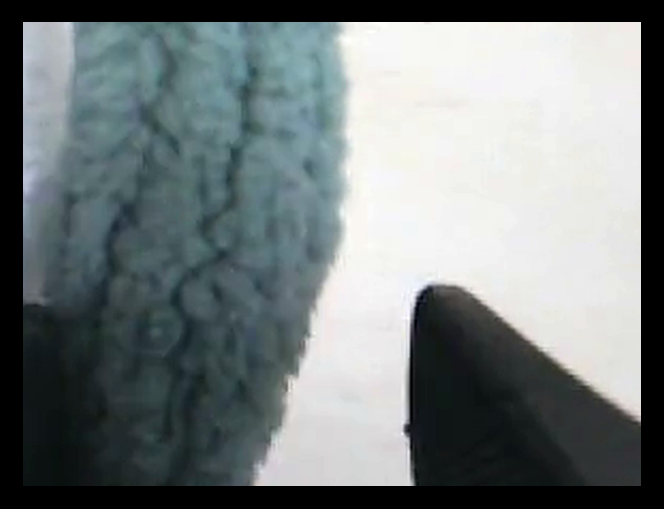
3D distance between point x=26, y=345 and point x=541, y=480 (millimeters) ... 49
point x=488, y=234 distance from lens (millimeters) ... 341
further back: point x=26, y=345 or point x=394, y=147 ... point x=394, y=147
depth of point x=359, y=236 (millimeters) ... 323
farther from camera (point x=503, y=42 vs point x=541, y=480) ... point x=503, y=42
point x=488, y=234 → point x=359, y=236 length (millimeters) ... 44
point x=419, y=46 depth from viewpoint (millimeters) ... 327
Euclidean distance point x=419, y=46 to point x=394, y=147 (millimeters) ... 32
